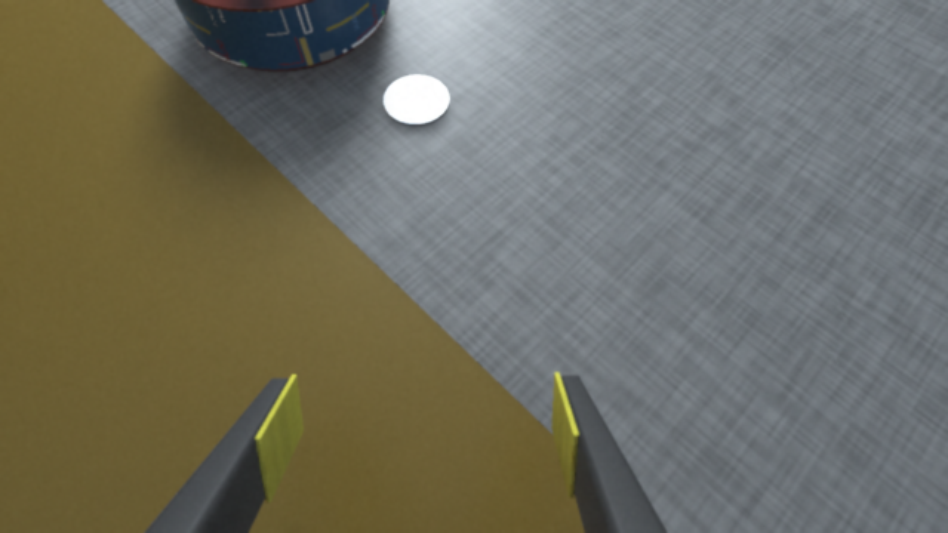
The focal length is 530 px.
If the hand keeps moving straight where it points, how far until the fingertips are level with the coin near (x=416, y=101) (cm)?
9.9 centimetres ahead.
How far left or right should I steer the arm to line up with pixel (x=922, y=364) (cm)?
Maybe 14.6 centimetres to the right.
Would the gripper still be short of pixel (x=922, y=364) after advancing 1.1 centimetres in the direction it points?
Yes
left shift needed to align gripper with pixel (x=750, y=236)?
No
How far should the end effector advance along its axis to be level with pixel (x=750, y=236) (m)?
0.056 metres along the approach axis.
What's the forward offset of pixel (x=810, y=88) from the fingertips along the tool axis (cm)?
10.7 centimetres from the fingertips.
